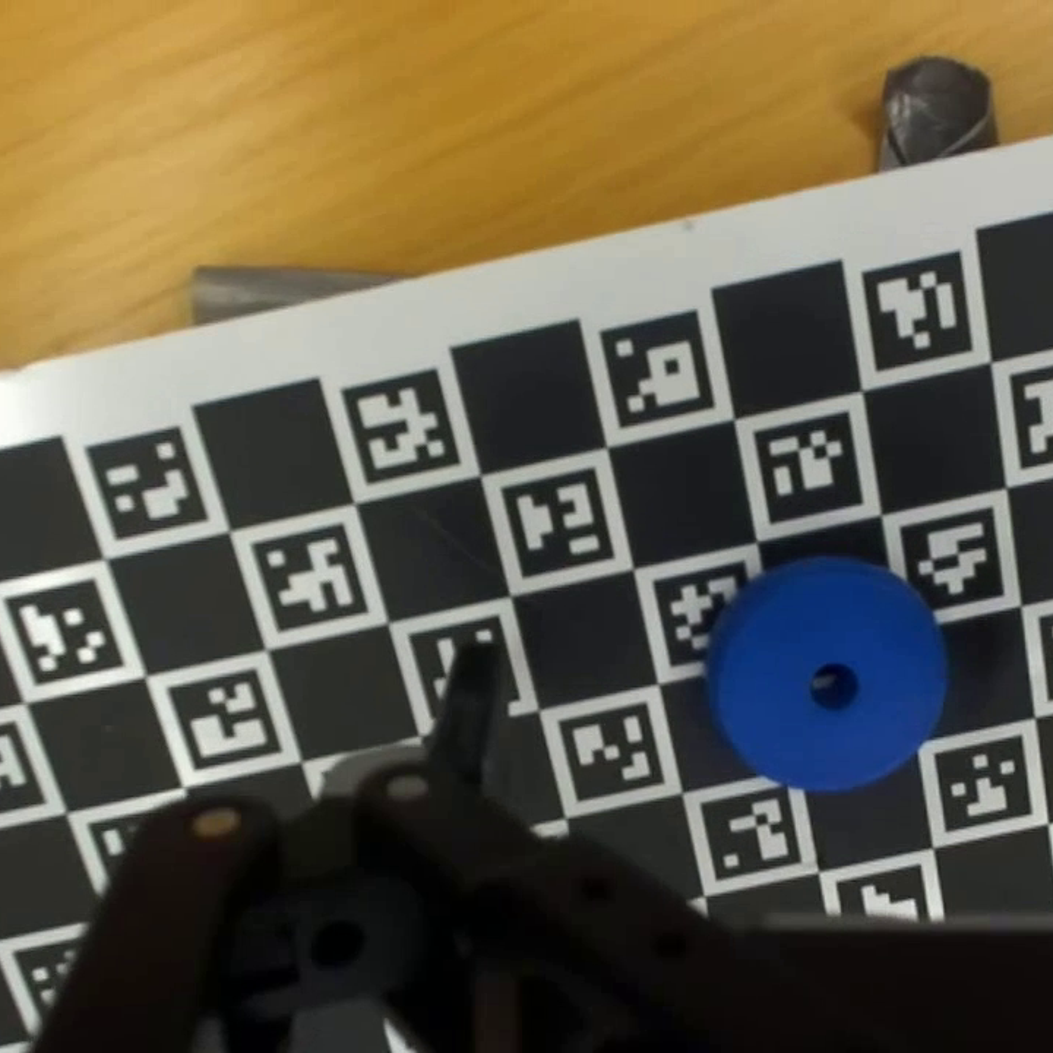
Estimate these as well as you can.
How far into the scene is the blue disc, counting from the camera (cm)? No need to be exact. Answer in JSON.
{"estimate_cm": 17}
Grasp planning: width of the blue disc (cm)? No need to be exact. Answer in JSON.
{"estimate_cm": 4}
